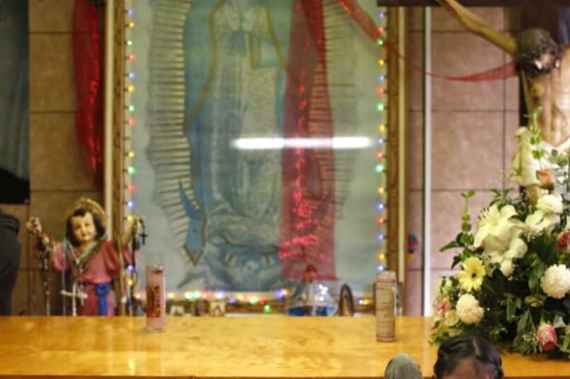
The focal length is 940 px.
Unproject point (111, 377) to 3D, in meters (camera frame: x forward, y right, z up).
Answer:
(2.15, -0.39, -0.43)

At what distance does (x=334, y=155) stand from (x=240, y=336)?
5.70 ft

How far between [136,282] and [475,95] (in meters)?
1.69

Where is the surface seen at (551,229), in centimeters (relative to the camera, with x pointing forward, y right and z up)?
(235, 66, -10)

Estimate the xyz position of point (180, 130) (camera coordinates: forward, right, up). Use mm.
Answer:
(4155, -459, 262)

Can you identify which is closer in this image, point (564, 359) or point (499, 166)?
point (564, 359)

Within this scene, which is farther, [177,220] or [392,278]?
[177,220]

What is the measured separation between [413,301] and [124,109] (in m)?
1.54

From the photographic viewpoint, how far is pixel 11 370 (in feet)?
7.18

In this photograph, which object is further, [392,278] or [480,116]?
[480,116]

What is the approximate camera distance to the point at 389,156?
13.5 feet

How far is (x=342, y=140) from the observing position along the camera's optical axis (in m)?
4.14

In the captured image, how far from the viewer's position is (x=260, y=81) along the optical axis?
163 inches

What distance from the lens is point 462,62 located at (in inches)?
165

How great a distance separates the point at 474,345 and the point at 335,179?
2123 millimetres

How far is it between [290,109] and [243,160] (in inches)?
12.1

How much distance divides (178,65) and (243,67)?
0.93 ft

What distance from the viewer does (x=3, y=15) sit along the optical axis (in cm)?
418

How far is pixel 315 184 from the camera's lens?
4161 millimetres

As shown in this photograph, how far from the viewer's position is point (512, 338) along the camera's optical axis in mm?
2398

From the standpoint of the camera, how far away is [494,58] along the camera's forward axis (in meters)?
4.19
